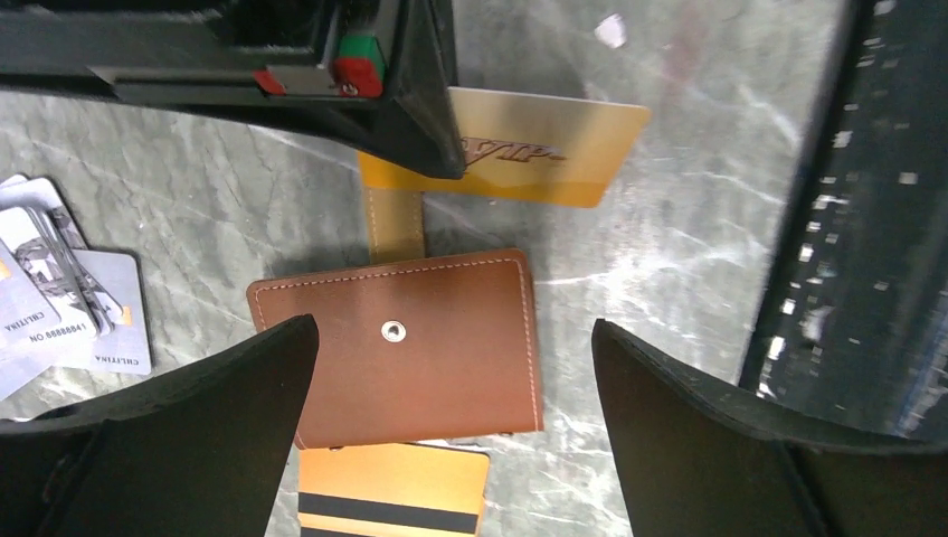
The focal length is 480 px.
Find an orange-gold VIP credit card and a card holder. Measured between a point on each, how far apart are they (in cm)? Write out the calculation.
Orange-gold VIP credit card: pixel (389, 489), depth: about 22.4 cm
Card holder: pixel (426, 374), depth: about 18.5 cm
Difference across the image: about 6.6 cm
Depth difference = 22.4 - 18.5 = 3.9 cm
Straight-line distance = sqrt(difference across the image^2 + depth difference^2) = sqrt(6.6^2 + 3.9^2) = 7.7 cm
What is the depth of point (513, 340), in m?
0.179
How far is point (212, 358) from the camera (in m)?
0.104
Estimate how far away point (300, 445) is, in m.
0.198
